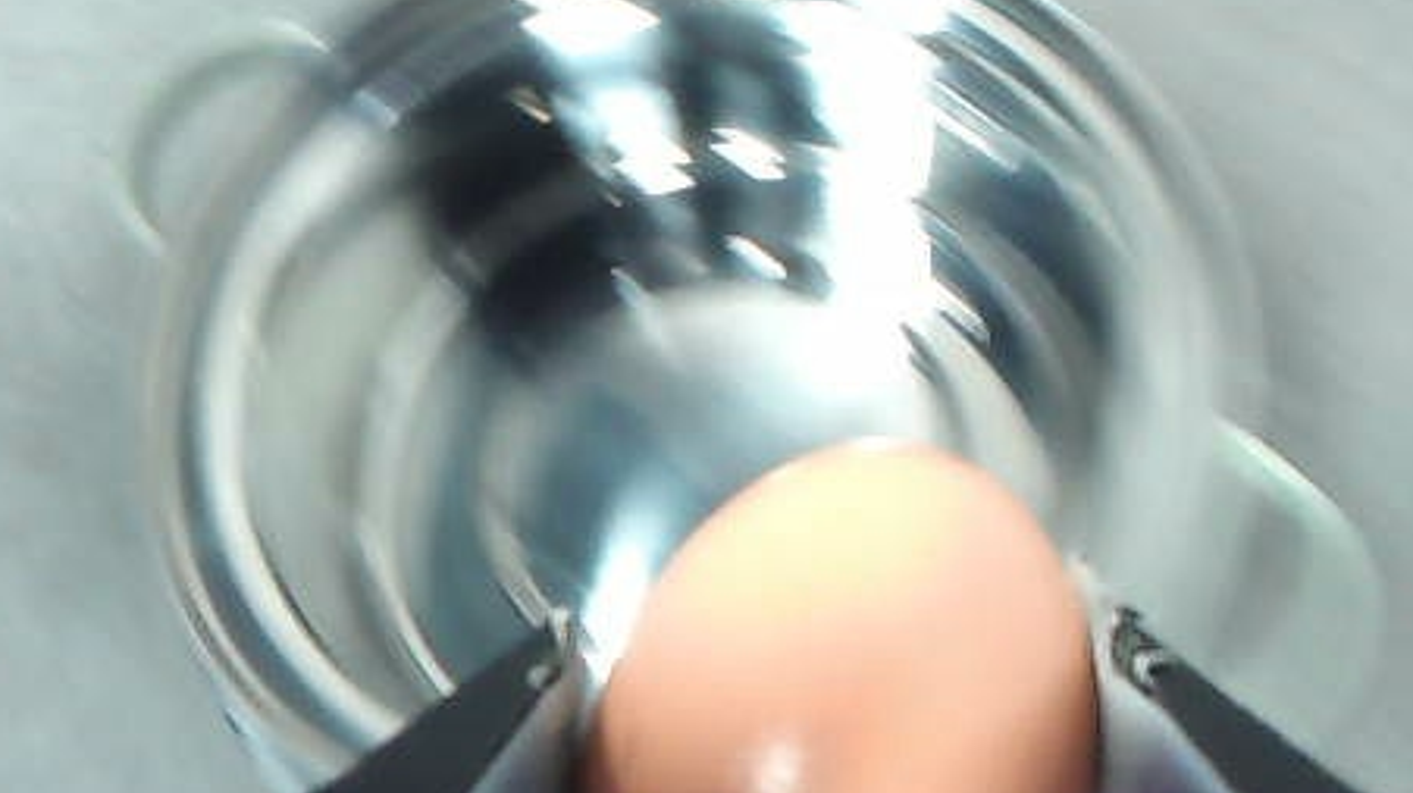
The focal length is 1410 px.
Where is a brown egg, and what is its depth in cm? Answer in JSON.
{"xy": [834, 788], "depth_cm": 10.3}
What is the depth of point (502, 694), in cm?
11.0
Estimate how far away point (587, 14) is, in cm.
34.1
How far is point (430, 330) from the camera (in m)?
0.361
